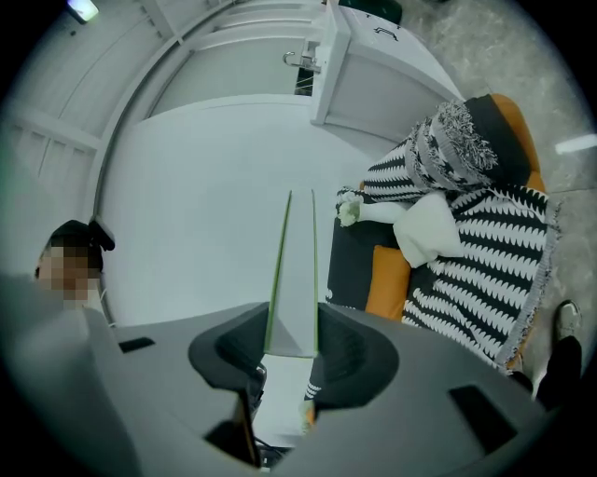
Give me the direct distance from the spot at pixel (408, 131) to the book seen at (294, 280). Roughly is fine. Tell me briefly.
Best guess: 98 cm.
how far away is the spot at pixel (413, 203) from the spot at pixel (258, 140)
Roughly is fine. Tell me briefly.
I'd say 80 cm.
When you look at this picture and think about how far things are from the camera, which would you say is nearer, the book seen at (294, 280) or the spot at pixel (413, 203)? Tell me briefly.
The closer one is the book seen at (294, 280).
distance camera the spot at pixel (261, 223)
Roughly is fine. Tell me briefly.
About 67 cm from the camera.
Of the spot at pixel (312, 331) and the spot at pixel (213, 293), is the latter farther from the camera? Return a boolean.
True
